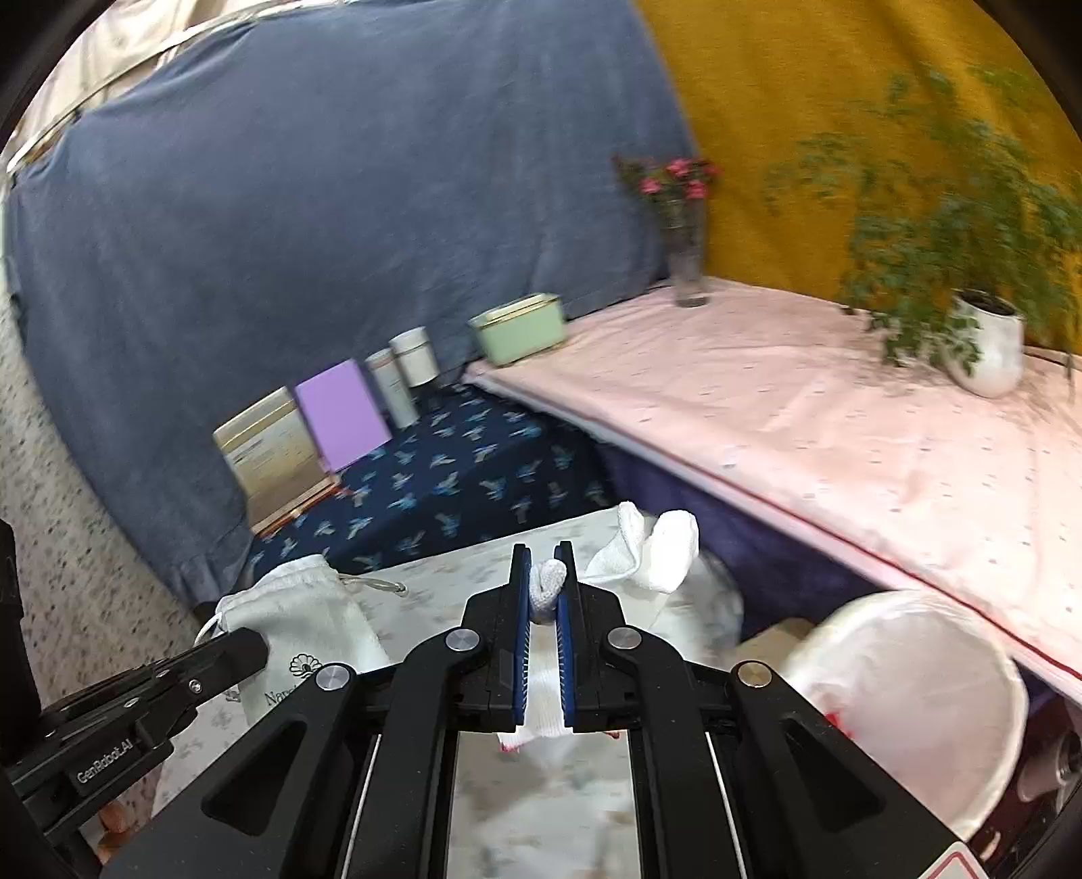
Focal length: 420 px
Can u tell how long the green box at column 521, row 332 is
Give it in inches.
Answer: Approximately 7.8 in.
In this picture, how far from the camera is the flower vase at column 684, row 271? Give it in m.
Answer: It's roughly 0.963 m from the lens.
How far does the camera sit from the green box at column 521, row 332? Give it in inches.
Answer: 34.7 in, roughly.
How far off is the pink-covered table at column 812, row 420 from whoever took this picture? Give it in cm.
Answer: Roughly 45.9 cm from the viewpoint.
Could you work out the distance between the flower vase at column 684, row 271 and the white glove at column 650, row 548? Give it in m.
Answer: Best guess: 1.008 m.
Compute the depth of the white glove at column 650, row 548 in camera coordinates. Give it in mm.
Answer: It's 153 mm away.
